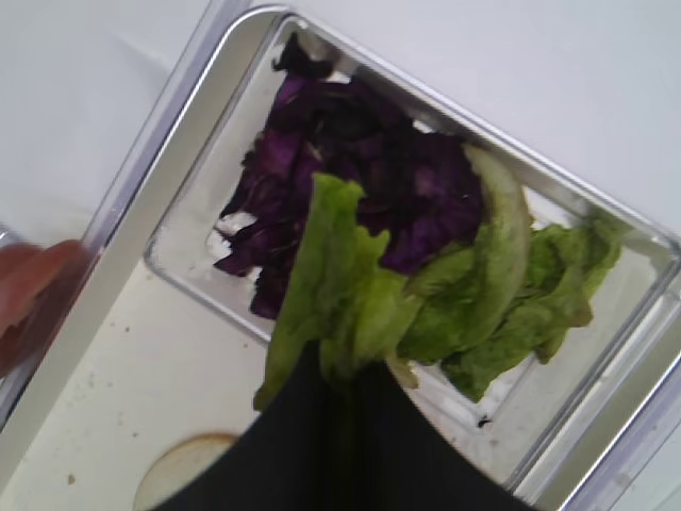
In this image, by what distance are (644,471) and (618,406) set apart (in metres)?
0.036

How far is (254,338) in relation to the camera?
0.931ft

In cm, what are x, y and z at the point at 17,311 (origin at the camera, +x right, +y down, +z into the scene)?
(-15.0, 3.3, 24.1)

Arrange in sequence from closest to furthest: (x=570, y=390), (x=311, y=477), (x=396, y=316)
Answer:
(x=311, y=477) → (x=396, y=316) → (x=570, y=390)

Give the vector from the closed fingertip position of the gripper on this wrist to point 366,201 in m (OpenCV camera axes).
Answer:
(0.011, -0.051, 0.128)

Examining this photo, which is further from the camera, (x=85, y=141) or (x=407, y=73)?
(x=85, y=141)

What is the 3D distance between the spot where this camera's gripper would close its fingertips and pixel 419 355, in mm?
143

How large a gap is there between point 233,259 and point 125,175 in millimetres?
74

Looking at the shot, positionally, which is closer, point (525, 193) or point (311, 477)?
point (311, 477)

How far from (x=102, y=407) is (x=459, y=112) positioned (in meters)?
0.252

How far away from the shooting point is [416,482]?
0.067 meters

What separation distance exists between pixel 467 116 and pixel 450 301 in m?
0.087

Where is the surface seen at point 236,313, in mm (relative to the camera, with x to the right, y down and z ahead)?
(-58, 40, 284)

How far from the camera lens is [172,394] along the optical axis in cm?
29.2

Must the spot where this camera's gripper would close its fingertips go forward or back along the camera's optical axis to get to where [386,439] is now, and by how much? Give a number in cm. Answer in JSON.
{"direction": "back", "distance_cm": 4.1}

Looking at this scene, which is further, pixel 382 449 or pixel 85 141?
pixel 85 141

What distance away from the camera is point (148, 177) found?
26.3 cm

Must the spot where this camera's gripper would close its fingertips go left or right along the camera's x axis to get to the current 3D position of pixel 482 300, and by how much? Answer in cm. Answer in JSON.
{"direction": "right", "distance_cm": 6.4}

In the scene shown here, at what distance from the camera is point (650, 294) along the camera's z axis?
252mm

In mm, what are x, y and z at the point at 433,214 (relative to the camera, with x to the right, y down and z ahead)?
(43, -12, 248)

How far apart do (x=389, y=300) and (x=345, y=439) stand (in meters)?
0.028

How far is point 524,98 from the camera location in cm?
25.6

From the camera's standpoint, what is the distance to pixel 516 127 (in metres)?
0.257

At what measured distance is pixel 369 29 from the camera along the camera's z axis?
0.261 m

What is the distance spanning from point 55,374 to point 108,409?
0.114 feet

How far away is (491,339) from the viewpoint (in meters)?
0.252

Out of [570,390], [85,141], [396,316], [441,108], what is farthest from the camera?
[85,141]
